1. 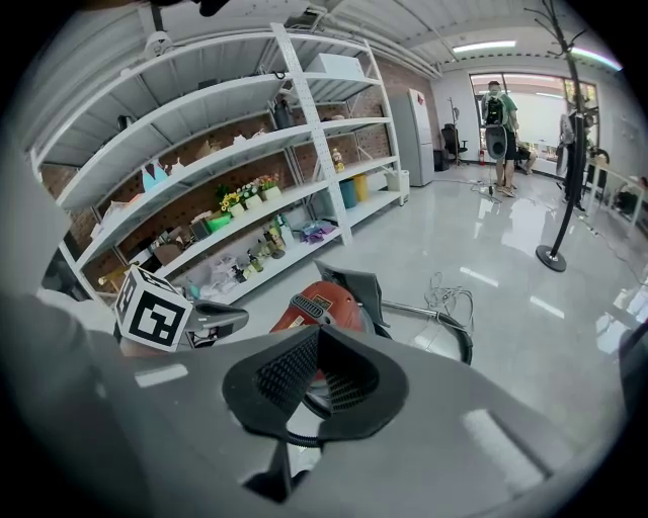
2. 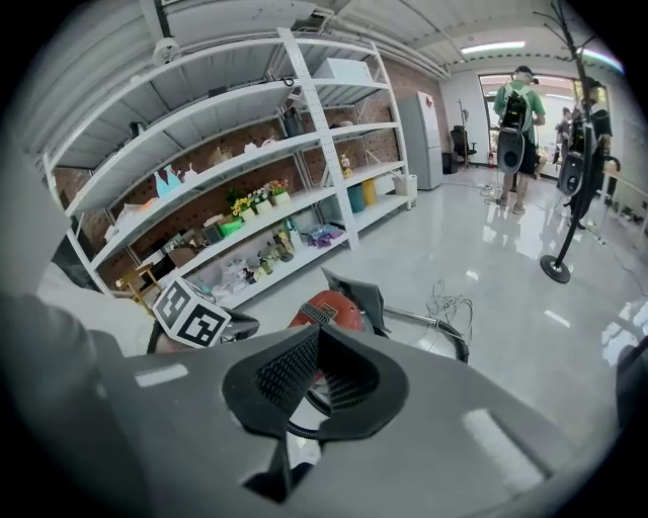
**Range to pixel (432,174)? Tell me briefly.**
1.917 m, roughly.

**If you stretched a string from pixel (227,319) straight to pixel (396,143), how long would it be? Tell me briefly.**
Looks like 3.036 m.

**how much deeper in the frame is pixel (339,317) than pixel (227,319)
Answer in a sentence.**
Pixel (339,317) is farther by 0.210 m.

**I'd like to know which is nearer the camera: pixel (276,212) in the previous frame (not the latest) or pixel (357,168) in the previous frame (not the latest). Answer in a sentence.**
It looks like pixel (357,168) in the previous frame (not the latest) is nearer.

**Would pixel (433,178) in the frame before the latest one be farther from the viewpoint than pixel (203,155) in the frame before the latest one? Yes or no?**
Yes

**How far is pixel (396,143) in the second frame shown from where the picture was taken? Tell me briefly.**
About 2.064 m.

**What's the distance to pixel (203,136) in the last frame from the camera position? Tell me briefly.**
Somewhere near 0.839 m.

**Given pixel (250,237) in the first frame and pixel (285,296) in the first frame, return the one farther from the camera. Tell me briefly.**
Pixel (250,237) in the first frame, by depth.

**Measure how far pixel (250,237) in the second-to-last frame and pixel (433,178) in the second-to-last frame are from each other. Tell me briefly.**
Around 3.231 m.

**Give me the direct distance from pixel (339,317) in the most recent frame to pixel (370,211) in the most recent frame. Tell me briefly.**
Somewhere around 1.386 m.

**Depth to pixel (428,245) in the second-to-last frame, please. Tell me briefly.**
1.037 m.

